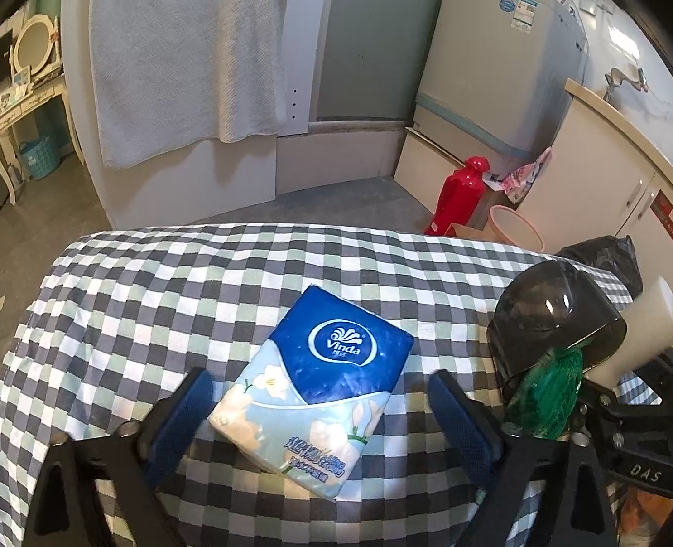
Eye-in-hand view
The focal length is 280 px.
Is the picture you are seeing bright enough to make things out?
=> Yes, the scene is well lit and the main objects are easy to make out.
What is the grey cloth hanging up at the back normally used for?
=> It is normally used for drying the body or hands.
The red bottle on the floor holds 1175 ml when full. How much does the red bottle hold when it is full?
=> The red bottle holds 1175 ml when full.
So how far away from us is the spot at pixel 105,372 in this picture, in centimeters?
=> The depth of the spot at pixel 105,372 is 8.9 cm.
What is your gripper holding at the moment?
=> Nothing, the jaws are open
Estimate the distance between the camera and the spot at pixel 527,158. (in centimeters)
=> Judging by eye, the spot at pixel 527,158 is 79.1 cm from the camera.
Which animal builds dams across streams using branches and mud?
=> The beaver
